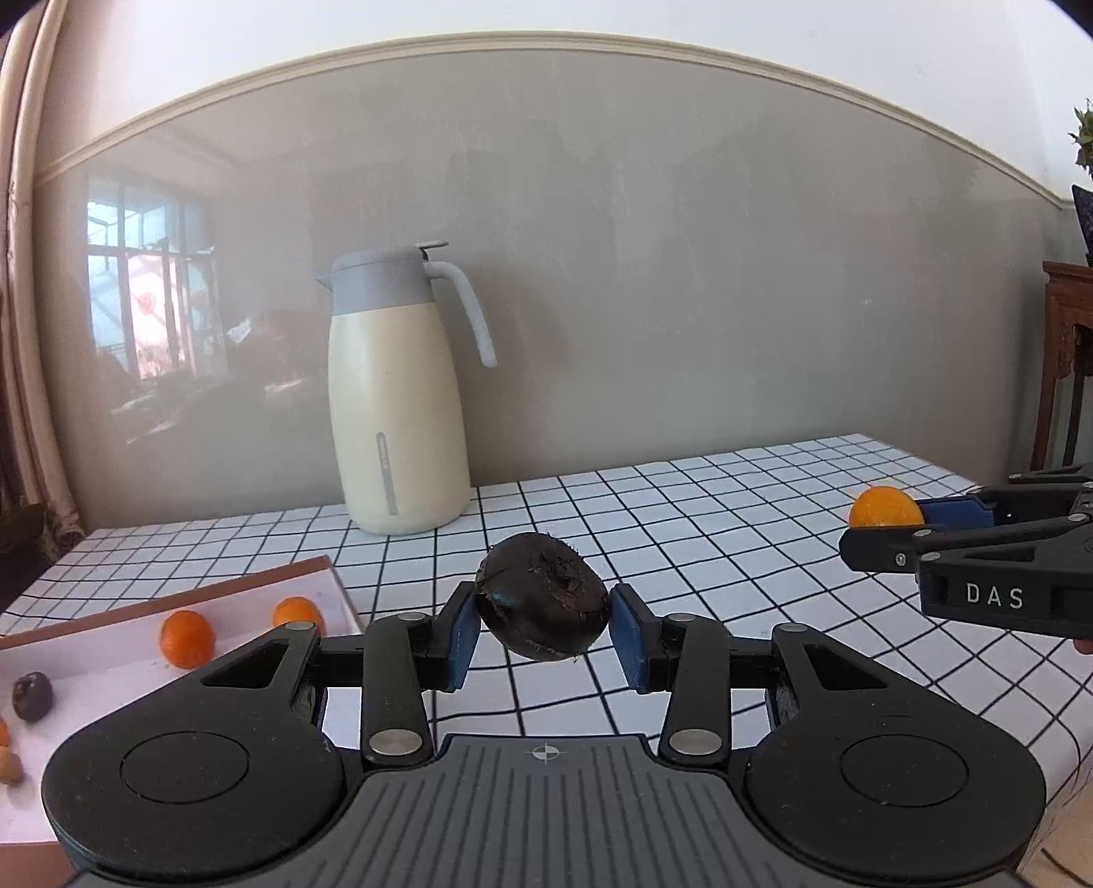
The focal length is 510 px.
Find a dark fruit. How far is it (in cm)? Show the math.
Location: (540, 599)
Edge pixels: (494, 547), (586, 650)
Apparent size = √((586 − 494)² + (650 − 547)²) = 138 px
Actual size ≈ 4.0 cm
Distance = focal length × actual size / apparent size = 510 × 4.0 / 138 = 14.8 cm
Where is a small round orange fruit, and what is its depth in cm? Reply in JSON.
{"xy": [188, 639], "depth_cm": 25.6}
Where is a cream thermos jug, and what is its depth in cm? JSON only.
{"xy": [396, 414], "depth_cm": 44.4}
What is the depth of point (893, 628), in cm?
27.7
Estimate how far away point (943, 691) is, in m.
0.21
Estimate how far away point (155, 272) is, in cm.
47.1
